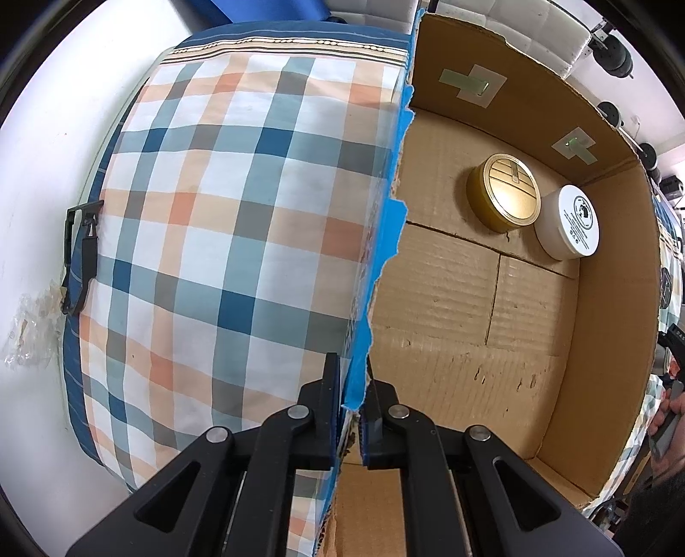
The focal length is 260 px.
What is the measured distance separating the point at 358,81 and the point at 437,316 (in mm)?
237

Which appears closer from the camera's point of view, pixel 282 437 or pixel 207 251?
pixel 282 437

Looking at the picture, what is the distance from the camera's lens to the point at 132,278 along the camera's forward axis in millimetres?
199

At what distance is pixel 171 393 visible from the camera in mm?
197

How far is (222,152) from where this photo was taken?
19.9 cm

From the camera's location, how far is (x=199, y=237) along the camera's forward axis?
19.9 cm

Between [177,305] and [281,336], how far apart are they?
0.100 meters

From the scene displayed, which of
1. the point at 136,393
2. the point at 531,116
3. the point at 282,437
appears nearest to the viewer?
the point at 282,437

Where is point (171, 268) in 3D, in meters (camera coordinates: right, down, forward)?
(-0.153, -0.020, 0.198)

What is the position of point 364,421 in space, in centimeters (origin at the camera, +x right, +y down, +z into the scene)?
(0.6, 4.2, 7.8)

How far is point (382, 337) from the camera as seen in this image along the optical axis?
0.647ft

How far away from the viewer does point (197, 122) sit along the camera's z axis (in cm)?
19.8

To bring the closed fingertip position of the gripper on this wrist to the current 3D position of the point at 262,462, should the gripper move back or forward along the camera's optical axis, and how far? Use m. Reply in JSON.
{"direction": "back", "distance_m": 0.076}

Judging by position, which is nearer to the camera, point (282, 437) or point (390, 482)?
point (282, 437)

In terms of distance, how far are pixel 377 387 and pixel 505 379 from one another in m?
0.175

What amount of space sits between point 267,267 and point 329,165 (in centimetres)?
9.9

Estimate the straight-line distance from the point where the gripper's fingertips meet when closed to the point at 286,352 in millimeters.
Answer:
84

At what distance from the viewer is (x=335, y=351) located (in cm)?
20.1

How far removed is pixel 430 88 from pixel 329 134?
0.100m

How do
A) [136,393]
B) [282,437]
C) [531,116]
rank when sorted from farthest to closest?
[136,393]
[531,116]
[282,437]

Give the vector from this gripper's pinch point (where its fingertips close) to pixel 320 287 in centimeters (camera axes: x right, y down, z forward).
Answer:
(-1.8, -3.7, 7.0)

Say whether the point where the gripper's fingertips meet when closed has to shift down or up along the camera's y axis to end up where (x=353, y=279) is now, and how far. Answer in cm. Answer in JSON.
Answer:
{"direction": "up", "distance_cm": 4.3}

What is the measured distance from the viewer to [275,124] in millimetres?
200

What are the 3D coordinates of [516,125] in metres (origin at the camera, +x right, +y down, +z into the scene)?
(0.164, -0.157, 0.172)

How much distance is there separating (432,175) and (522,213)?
84 mm

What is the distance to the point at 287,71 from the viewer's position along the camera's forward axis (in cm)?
19.9
